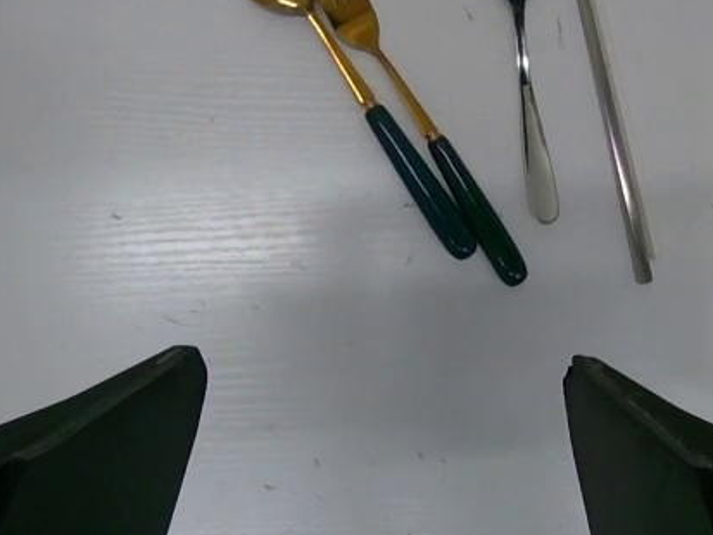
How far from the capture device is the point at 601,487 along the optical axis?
11.9cm

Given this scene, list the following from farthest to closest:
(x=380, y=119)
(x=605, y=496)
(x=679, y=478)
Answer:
1. (x=380, y=119)
2. (x=605, y=496)
3. (x=679, y=478)

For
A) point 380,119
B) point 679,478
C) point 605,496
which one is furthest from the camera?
point 380,119

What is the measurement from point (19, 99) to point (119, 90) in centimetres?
4.5

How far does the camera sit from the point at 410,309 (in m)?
0.333

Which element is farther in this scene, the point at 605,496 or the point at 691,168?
the point at 691,168

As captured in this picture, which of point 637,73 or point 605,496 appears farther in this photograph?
point 637,73

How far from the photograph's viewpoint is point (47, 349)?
0.329 m

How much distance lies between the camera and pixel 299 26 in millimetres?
327

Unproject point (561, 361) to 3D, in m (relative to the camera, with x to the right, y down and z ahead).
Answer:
(0.104, 0.048, 0.336)

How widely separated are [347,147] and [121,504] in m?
0.240

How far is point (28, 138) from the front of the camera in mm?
325

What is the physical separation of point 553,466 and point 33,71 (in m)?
0.314

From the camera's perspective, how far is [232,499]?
0.334 metres

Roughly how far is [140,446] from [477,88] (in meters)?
0.260

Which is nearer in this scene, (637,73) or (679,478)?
(679,478)

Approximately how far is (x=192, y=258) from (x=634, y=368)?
8.95 inches

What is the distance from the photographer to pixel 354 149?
32.9 centimetres

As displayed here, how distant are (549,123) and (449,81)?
0.054 metres

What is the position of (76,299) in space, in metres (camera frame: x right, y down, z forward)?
(-0.131, 0.015, 0.328)

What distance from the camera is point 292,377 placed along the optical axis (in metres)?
0.332

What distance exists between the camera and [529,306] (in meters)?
0.334

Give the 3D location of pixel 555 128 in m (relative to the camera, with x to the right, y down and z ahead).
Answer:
(0.099, -0.069, 0.332)
